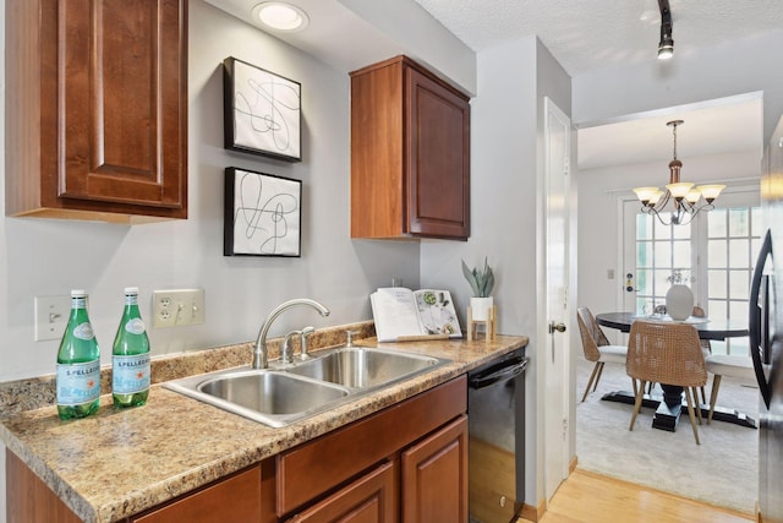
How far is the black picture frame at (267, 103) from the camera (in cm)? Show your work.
Endpoints: (226, 58), (301, 160)
True size ≈ 46.3 cm
Size in pixels = √((301 − 226)² + (160 − 58)²) = 127 px
Focal length ≈ 440 px
Distance from the camera = focal length × true size ÷ size in pixels = 440 × 46.3 ÷ 127 = 160.4 cm
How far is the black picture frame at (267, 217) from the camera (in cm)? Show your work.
Endpoints: (261, 172), (261, 256)
True size ≈ 31.4 cm
Size in pixels = 256 − 172 = 84 px
Distance from the camera = focal length × true size ÷ size in pixels = 440 × 31.4 ÷ 84 = 164.5 cm
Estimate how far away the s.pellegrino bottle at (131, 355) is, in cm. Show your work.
Endpoints: (132, 287), (130, 407)
True size ≈ 30.1 cm
Size in pixels = √((132 − 130)² + (407 − 287)²) = 120 px
Distance from the camera = focal length × true size ÷ size in pixels = 440 × 30.1 ÷ 120 = 110.4 cm
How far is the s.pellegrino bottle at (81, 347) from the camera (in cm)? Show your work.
Endpoints: (79, 290), (78, 418)
True size ≈ 29.9 cm
Size in pixels = √((79 − 78)² + (418 − 290)²) = 128 px
Distance from the camera = focal length × true size ÷ size in pixels = 440 × 29.9 ÷ 128 = 102.8 cm
